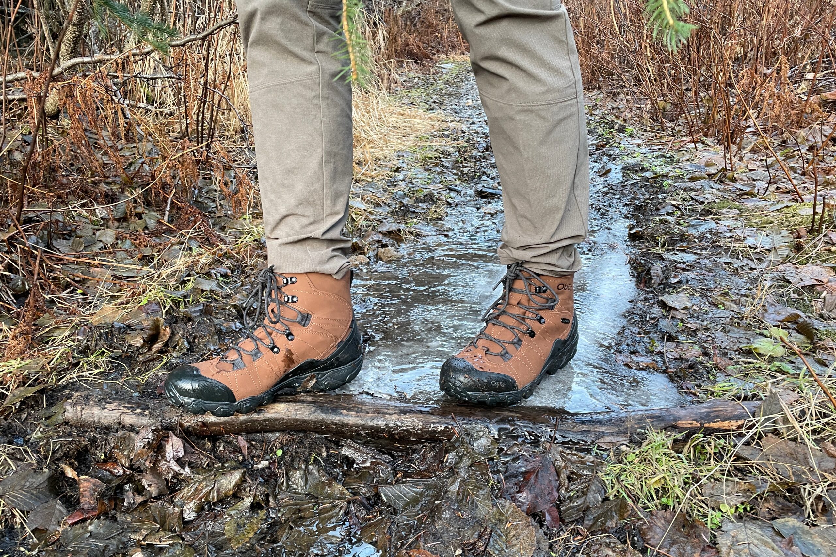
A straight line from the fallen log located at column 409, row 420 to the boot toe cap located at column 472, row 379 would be 10.8 centimetres long.
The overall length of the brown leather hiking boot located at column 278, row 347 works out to 29.1 centimetres.
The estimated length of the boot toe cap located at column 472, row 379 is 11.1 centimetres.
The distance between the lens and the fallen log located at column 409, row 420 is 98.9 centimetres.
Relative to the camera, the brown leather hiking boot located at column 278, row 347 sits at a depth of 103.5 centimetres.
